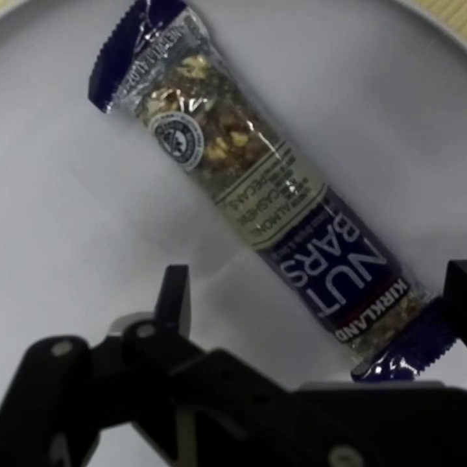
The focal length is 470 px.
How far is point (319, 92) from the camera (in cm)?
16.9
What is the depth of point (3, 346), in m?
0.187
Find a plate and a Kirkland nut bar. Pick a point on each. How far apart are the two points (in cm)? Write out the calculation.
Plate: pixel (32, 216), depth: about 17.9 cm
Kirkland nut bar: pixel (161, 76), depth: about 15.3 cm
Offset across the image: about 6.9 cm
Depth offset = 17.9 - 15.3 = 2.6 cm
Distance = sqrt(offset across the image^2 + depth offset^2) = sqrt(6.9^2 + 2.6^2) = 7.4 cm
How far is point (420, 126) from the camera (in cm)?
17.0
